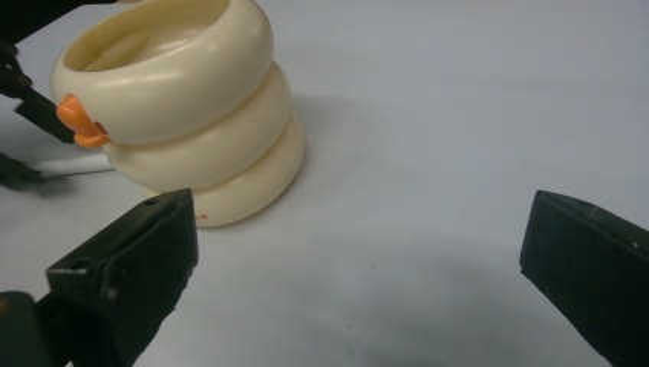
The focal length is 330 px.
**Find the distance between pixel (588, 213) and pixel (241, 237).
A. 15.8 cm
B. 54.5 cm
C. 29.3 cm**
A.

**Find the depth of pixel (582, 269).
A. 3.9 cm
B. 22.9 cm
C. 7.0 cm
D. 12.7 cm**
C.

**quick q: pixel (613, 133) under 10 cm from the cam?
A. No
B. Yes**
A.

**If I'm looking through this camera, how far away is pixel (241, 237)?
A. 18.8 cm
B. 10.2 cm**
A.

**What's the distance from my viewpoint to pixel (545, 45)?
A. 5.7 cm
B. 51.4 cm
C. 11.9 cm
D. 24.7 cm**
D.

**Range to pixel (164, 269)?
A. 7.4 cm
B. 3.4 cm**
A.

